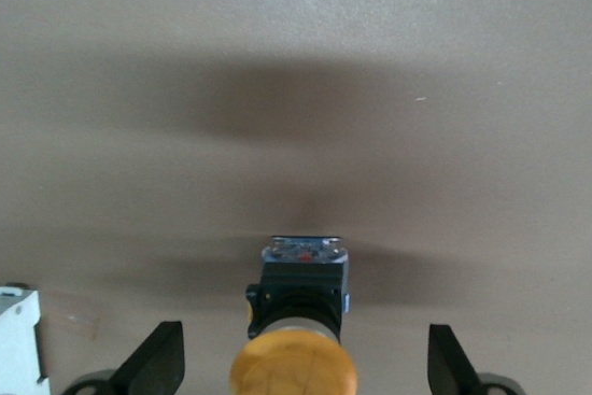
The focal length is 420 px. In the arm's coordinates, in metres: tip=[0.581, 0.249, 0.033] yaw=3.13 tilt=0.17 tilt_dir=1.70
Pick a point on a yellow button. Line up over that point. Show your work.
Yellow button: pixel (293, 376)
Where the gripper would land: (310, 335)
Gap right in the picture ≈ -0.003 m
Gap up in the picture ≈ 0.016 m (as if seen from straight overhead; perspective puts the point's pixel below the landing spot)
Picture right, in the arm's axes = (cos(yaw), sin(yaw)) = (cos(3.13), sin(3.13)) = (-1.000, 0.012)
Picture up, in the arm's axes = (-sin(yaw), cos(yaw)) = (-0.012, -1.000)
Move = gap right * picture right + gap up * picture up = -0.003 * (-1.000, 0.012) + 0.016 * (-0.012, -1.000) = (0.003, -0.016) m
New position = tip + move = (0.581, 0.249) + (0.003, -0.016) = (0.584, 0.233) m
Distance to move = sqrt(0.003^2 + (-0.016)^2) = 0.016 m
Already lined up (within 0.02 m)? 0.016 < 0.02, so yes
